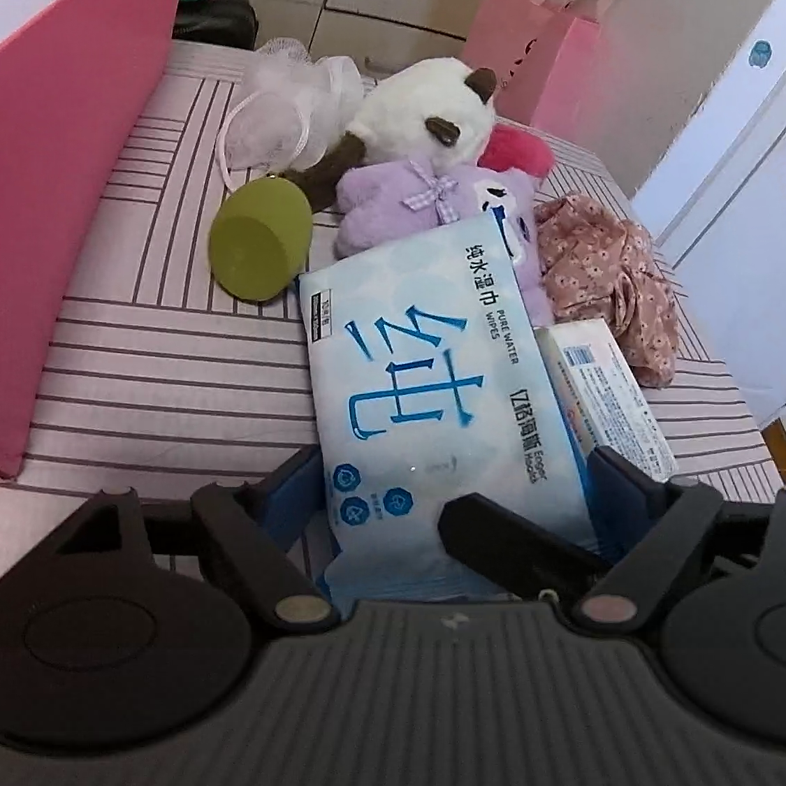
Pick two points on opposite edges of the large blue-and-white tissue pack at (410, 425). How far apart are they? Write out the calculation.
True size ≈ 6.9 cm
Edges: (322, 449), (551, 388)
Apparent size = sqrt((551 - 322)^2 + (449 - 388)^2) = 237 px
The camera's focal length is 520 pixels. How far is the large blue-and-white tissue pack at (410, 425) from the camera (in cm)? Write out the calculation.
Distance from the camera = focal length * true size / apparent size = 520 * 6.9 / 237 = 15.1 cm
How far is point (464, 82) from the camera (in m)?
0.25
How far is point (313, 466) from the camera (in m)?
0.14
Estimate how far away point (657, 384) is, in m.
0.26
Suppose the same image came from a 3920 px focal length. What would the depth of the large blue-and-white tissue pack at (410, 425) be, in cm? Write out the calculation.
Distance from the camera = focal length * true size / apparent size = 3920 * 6.9 / 237 = 114.1 cm
